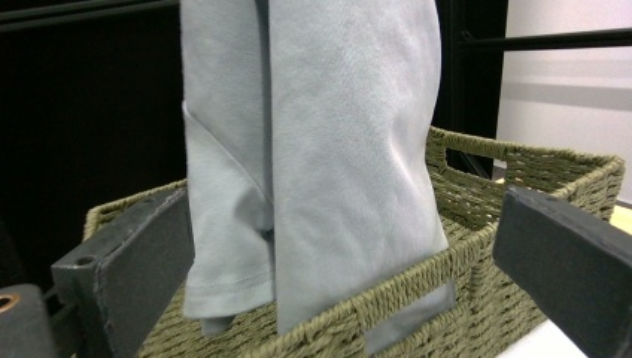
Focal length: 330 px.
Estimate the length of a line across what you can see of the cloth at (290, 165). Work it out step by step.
Physical size ≈ 13.5 cm
Edges: (188, 167), (423, 164)
Size in the image = √((423 - 188)² + (167 - 164)²) = 235 px
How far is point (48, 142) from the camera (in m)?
0.818
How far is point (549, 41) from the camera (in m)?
0.981
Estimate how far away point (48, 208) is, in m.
0.860
